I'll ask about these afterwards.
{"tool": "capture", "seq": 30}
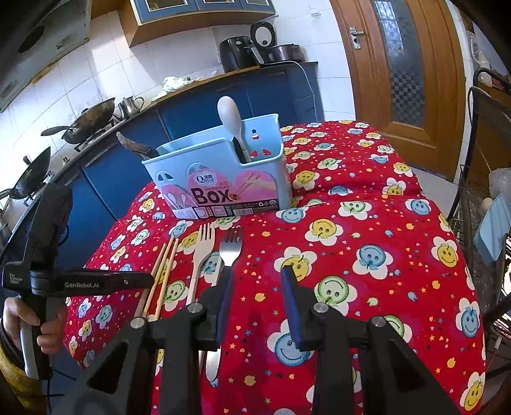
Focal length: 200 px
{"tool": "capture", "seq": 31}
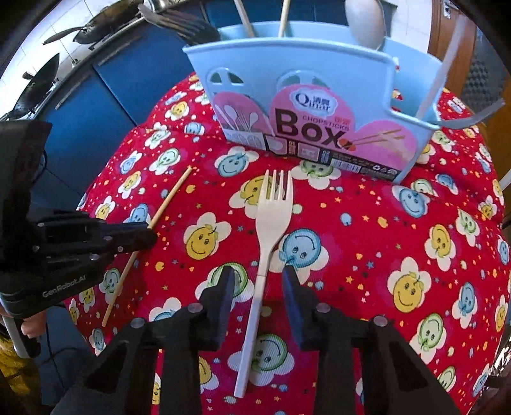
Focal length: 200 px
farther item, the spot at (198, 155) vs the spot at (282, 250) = spot at (198, 155)
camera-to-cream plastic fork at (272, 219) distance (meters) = 0.137
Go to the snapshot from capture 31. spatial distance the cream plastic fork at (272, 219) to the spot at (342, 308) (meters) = 0.077
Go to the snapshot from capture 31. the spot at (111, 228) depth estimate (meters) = 0.130
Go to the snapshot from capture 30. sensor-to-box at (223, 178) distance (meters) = 0.223
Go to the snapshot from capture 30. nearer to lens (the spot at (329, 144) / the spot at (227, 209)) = spot at (227, 209)
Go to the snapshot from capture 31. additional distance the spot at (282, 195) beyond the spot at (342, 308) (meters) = 0.036
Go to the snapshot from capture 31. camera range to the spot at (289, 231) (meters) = 0.135
